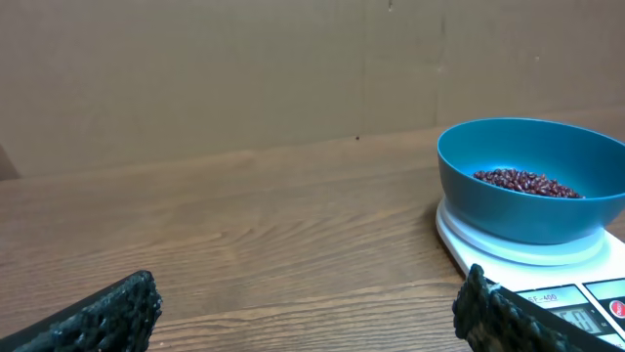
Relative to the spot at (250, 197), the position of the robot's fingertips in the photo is lower.
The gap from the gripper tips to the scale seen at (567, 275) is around 28.3 centimeters.
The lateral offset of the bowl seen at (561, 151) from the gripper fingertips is 26.9 centimeters to the right.
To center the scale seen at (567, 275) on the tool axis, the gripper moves 21.8 centimeters to the right and 12.2 centimeters down.
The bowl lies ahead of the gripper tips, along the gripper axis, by 25.0 centimeters.
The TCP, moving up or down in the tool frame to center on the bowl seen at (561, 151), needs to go 5.3 centimeters down.
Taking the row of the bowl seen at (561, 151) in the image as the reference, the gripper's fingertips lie below it.
